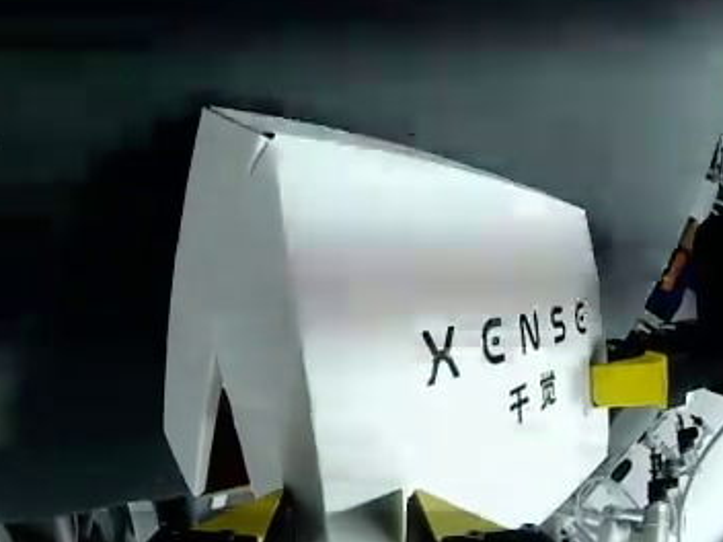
### Quick one: depth of the spot at pixel (637,206), in centimeters?
37.1

### How much extra distance from the camera does the spot at pixel (475,159) have compared with the spot at pixel (469,9), in centimeters?
4.7

### what depth is the spot at pixel (52,40) at
[centimeters]
8.9

### Do you think the spot at pixel (477,202) or the spot at pixel (596,347) is closer to the camera?
spot at pixel (477,202)

### The spot at pixel (477,202) and the spot at pixel (475,159): distance, in centimeters?
8.1

